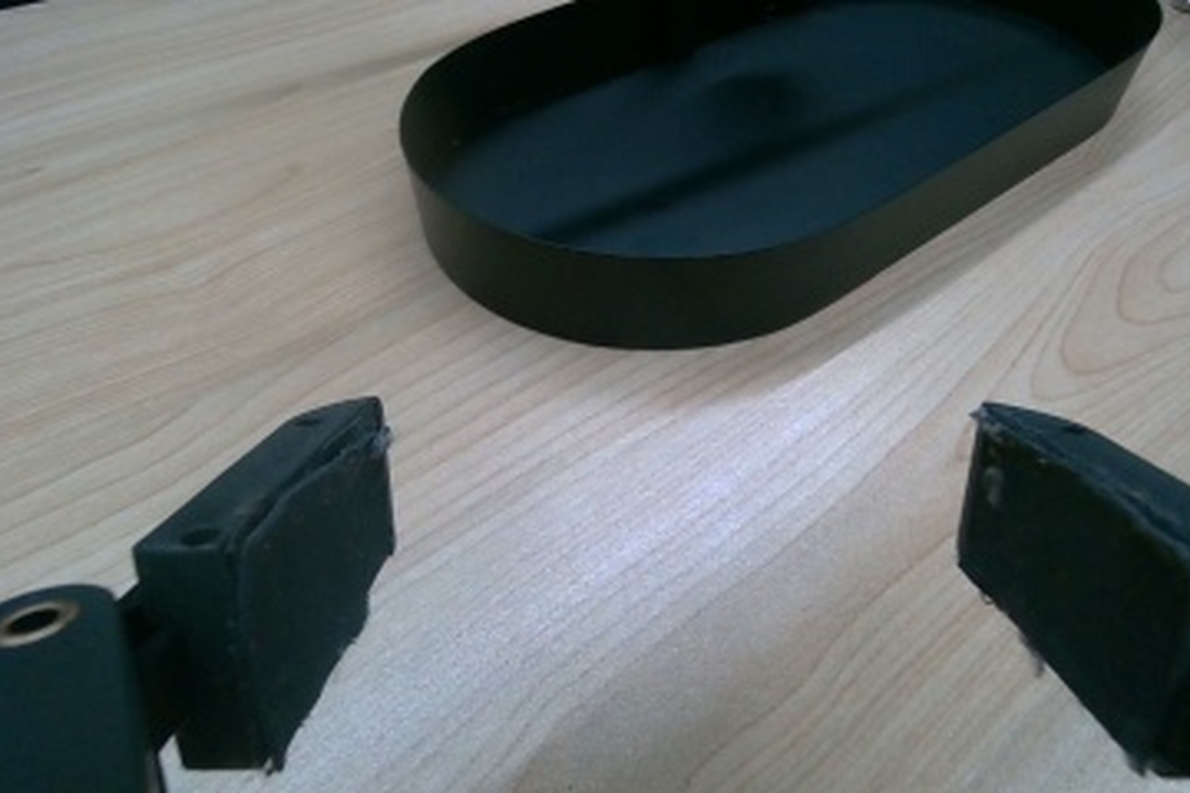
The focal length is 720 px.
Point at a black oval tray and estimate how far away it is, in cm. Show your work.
Location: (689, 160)
Endpoints: (414, 173), (1029, 173)
Span in pixels = 1029 - 414 = 615 px
True span: about 20.0 cm
Depth = focal length * true span / span in pixels = 720 * 20.0 / 615 = 23.4 cm
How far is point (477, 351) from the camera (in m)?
0.19
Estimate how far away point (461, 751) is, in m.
0.13
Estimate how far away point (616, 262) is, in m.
0.17
